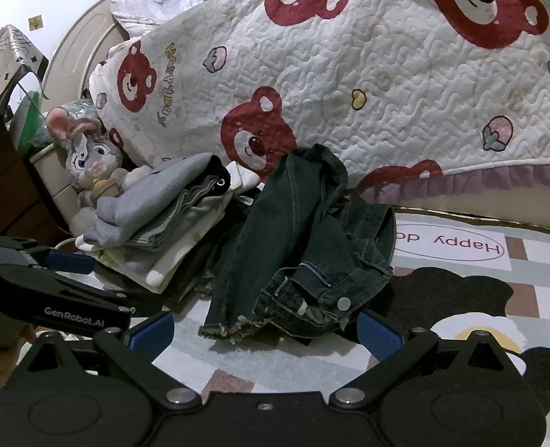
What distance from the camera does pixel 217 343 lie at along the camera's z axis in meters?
0.42

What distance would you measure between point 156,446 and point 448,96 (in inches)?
22.98

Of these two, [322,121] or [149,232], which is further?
[322,121]

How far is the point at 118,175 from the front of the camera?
793 mm

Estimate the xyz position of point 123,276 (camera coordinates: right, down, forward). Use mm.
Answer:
(-283, 95, 478)

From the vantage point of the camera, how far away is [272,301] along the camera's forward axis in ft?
1.11

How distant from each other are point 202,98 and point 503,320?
0.79 m

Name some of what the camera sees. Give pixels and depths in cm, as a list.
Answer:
- plush rabbit (90,163): 73.1 cm

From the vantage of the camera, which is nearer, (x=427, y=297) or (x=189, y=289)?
(x=427, y=297)

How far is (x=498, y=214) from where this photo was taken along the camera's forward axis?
0.48 meters

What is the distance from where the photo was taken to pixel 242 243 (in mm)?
471

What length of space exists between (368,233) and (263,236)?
0.21 metres

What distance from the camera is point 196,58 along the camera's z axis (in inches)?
24.82

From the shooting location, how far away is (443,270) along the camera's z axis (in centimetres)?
43.0

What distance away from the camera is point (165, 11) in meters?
1.08

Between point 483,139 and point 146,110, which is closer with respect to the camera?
point 483,139

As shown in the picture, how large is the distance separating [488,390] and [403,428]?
28 mm

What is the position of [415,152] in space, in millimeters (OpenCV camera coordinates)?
(279, -146, 514)
